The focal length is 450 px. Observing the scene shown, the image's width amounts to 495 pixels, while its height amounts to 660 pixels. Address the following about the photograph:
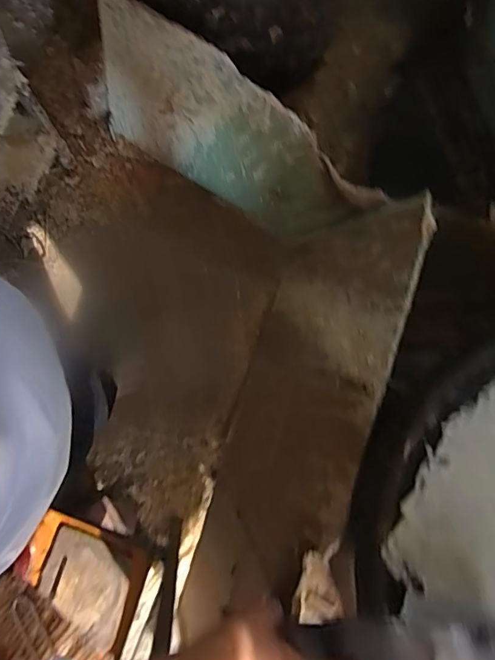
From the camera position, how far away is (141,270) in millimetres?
1280

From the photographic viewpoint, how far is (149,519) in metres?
1.271

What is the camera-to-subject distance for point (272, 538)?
906mm

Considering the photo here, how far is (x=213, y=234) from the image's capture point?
4.260 ft

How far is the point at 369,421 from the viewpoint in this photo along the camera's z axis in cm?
73.2

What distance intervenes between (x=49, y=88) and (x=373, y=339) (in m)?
1.039

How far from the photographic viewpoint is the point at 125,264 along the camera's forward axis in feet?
4.175

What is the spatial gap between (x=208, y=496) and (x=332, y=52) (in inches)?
47.90

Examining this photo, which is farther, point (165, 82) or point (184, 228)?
point (184, 228)

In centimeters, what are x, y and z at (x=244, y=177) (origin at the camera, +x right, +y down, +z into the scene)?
(-1.1, -39.0, 107.9)

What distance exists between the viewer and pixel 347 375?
2.688 feet

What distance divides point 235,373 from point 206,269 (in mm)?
296

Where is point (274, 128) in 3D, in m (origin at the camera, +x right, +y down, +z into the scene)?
(0.052, -0.399, 0.831)

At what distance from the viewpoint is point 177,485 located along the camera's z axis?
1335 mm

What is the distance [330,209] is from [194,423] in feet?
2.200

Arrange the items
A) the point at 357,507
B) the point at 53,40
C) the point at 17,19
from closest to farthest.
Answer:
the point at 357,507
the point at 17,19
the point at 53,40

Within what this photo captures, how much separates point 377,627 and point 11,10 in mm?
1327

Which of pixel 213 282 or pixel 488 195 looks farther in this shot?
pixel 213 282

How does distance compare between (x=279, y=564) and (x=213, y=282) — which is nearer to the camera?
(x=279, y=564)

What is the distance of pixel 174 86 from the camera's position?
83.0 centimetres

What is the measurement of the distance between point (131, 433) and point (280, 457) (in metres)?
0.467

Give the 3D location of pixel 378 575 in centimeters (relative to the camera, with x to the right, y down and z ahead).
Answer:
(13.3, 25.9, 62.3)

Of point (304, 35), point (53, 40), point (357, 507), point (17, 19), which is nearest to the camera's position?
point (357, 507)
